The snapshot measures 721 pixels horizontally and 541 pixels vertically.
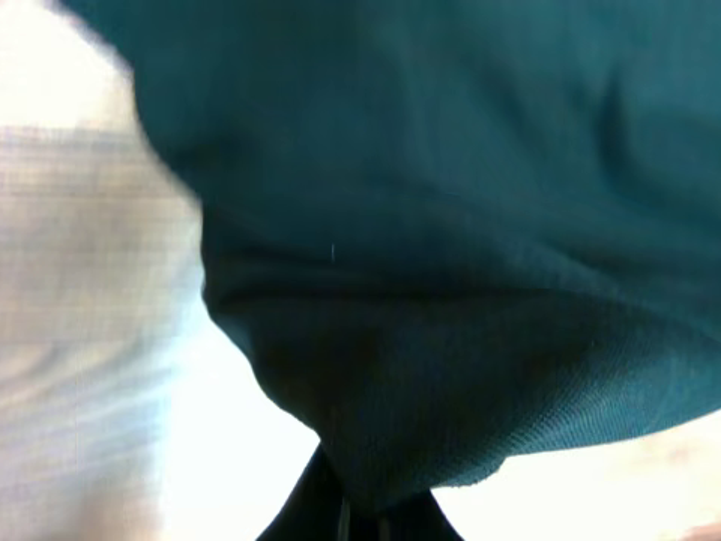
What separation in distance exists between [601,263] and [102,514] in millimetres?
280

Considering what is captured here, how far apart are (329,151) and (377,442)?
14.0 cm

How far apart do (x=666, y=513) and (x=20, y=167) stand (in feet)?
1.43

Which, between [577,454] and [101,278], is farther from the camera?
[577,454]

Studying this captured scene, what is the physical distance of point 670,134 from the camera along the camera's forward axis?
0.23 meters

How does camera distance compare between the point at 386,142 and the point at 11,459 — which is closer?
the point at 386,142

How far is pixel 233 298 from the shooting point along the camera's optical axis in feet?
0.66

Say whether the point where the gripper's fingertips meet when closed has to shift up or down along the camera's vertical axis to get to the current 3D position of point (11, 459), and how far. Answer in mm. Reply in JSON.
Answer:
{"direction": "down", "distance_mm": 53}

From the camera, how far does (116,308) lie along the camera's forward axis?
0.21 m

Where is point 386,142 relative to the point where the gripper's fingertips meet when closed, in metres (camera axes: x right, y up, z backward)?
(0.011, 0.087, -0.107)

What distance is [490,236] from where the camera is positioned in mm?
217

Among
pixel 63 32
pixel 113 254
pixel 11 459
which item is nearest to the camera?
pixel 63 32

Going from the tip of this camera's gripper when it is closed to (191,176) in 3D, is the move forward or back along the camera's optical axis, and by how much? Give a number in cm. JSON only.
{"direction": "forward", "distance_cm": 10.0}

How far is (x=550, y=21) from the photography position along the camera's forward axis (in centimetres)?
20.3

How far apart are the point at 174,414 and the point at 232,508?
0.07 meters

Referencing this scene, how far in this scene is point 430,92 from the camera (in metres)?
0.20

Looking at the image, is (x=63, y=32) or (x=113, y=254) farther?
(x=113, y=254)

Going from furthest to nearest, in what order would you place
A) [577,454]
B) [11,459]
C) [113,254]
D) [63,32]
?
[577,454] → [11,459] → [113,254] → [63,32]

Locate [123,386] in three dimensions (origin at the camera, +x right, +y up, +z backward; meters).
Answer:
(-0.108, -0.053, -0.223)

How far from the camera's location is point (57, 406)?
22.0cm

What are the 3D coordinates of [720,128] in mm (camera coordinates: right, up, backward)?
(178, 70, -237)

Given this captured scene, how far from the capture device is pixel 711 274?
261mm

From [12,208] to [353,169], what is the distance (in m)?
0.13

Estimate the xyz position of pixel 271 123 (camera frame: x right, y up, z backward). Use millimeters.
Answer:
(-35, 58, -192)

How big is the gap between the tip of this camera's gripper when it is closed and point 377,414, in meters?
0.007

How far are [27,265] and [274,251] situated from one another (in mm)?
99

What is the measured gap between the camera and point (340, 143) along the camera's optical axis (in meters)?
0.20
